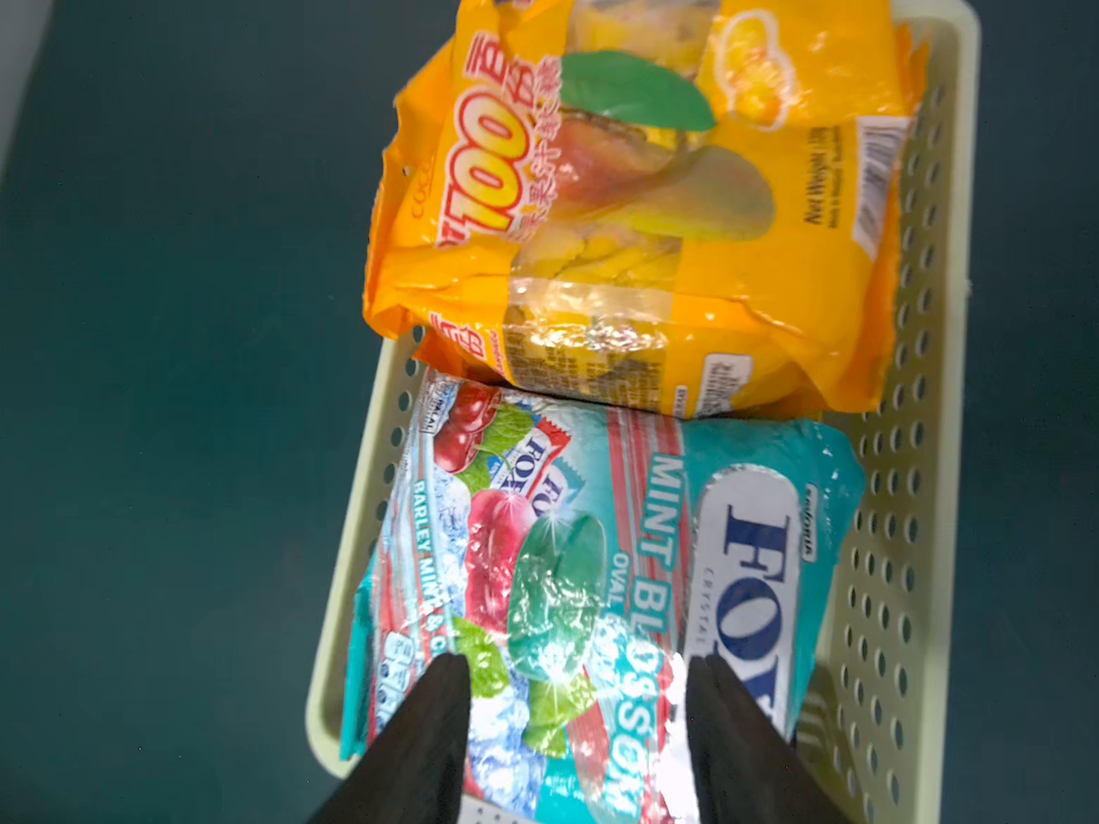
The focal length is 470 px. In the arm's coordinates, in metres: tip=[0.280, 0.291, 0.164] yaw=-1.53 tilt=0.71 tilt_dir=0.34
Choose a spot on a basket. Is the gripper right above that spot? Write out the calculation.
Basket: pixel (902, 513)
Going straight down, the gripper lands at: (609, 632)
Offset right in the picture ≈ 0.098 m
Offset up in the picture ≈ 0.034 m
Picture right, in the arm's axes = (cos(yaw), sin(yaw)) = (cos(-1.53), sin(-1.53)) = (0.041, -0.999)
Picture up, in the arm's axes = (-sin(yaw), cos(yaw)) = (0.999, 0.041)
Move = offset right × picture right + offset up × picture up = 0.098 × (0.041, -0.999) + 0.034 × (0.999, 0.041) = (0.038, -0.097) m
Target = tip + move = (0.280, 0.291) + (0.038, -0.097) = (0.318, 0.194) m
Length of the move = √(0.038² + (-0.097)²) = 0.104 m
Lined up (within 0.02 m)? 0.104 ≥ 0.02, so no
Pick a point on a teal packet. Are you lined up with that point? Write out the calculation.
Teal packet: pixel (572, 543)
Going straight down, the gripper lands at: (609, 632)
Offset right in the picture ≈ -0.011 m
Offset up in the picture ≈ 0.024 m
Picture right, in the arm's axes = (cos(yaw), sin(yaw)) = (cos(-1.53), sin(-1.53)) = (0.041, -0.999)
Picture up, in the arm's axes = (-sin(yaw), cos(yaw)) = (0.999, 0.041)
Move = offset right × picture right + offset up × picture up = -0.011 × (0.041, -0.999) + 0.024 × (0.999, 0.041) = (0.024, 0.012) m
Target = tip + move = (0.280, 0.291) + (0.024, 0.012) = (0.304, 0.303) m
Length of the move = √(0.024² + 0.012²) = 0.027 m
Lined up (within 0.02 m)? 0.027 ≥ 0.02, so no
